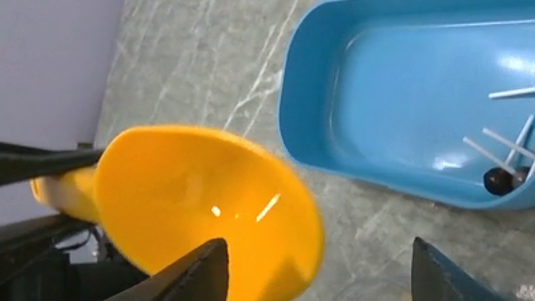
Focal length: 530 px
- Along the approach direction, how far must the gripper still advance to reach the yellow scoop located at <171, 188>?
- That'd be 50 millimetres.
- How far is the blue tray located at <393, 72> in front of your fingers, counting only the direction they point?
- The blue tray located at <393, 72>: 177 millimetres.
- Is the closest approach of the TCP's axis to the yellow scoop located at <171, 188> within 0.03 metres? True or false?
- False
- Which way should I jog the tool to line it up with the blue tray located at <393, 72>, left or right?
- From what I can see, right.
